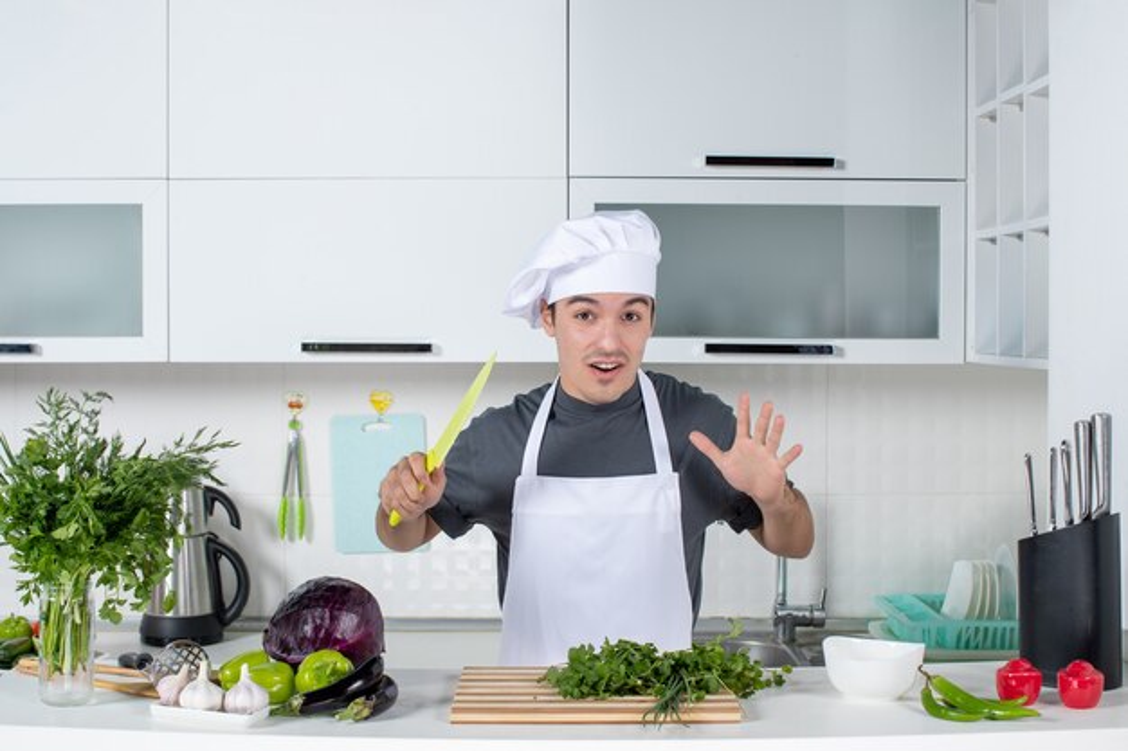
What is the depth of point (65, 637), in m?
1.824
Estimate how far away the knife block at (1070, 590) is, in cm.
198.9
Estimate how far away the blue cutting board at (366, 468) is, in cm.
323.0
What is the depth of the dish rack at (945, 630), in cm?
295.1
